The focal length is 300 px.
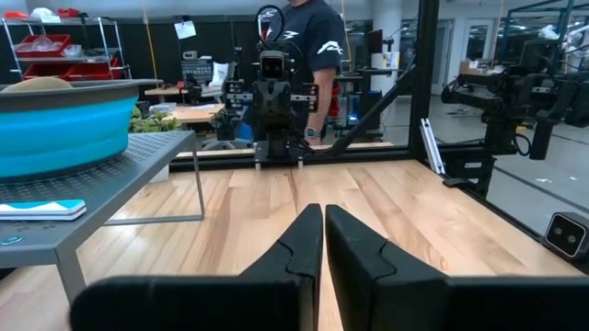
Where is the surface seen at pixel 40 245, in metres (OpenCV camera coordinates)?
(-0.149, 0.044, 0.171)

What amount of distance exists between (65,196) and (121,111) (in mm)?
101

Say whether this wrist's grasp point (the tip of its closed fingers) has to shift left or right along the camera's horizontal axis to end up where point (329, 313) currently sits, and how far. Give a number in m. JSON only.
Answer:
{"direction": "right", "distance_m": 0.024}

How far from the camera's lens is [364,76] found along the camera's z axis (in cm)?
386.5

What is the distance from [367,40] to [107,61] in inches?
140.87

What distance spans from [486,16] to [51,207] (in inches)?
237.15

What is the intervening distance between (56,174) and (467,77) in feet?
3.361

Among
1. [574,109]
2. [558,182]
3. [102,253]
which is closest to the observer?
[102,253]

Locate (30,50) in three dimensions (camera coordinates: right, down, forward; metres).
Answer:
(-3.494, -1.557, 3.875)

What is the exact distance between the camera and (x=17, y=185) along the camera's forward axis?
260mm

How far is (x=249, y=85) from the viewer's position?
57.8 centimetres

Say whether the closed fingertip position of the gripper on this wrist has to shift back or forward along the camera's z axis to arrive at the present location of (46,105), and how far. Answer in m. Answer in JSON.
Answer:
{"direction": "forward", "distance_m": 0.124}

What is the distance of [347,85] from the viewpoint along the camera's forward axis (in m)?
3.952

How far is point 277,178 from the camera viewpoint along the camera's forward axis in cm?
68.2

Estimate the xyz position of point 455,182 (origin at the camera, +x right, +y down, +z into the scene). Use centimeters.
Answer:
(32.5, 2.9, 61.0)

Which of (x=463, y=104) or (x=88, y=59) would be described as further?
(x=88, y=59)

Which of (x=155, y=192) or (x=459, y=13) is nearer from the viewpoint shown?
(x=155, y=192)

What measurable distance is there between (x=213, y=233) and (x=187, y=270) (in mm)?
92

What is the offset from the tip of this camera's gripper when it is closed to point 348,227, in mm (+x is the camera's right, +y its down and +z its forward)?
(4, -2, -25)

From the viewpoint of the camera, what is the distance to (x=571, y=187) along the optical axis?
99.53 inches

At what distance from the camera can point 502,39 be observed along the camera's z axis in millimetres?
4641

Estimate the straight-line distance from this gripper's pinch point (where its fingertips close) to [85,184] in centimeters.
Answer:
24.8

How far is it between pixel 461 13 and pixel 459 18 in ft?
0.270

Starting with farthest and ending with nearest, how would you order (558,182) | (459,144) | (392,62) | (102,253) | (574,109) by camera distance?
(392,62), (558,182), (459,144), (574,109), (102,253)

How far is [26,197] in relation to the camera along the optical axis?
0.235 metres

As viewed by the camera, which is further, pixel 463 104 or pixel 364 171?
pixel 463 104

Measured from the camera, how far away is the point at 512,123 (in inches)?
30.46
